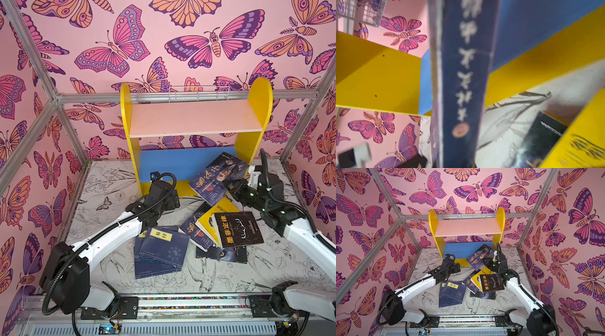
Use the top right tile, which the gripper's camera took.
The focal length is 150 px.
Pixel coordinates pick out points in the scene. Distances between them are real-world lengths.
d(pixel (413, 108), pixel (351, 29))	366 mm.
range to pixel (527, 40)	208 mm.
pixel (590, 44) camera range	272 mm.
pixel (599, 30) ↔ pixel (527, 40) distance	146 mm.
pixel (599, 30) distance from viewpoint	266 mm.
nearer of pixel (582, 14) and pixel (358, 83)	Pixel (582, 14).
depth of pixel (413, 108)	442 mm.
measured distance pixel (590, 44) to pixel (358, 83)	510 mm.
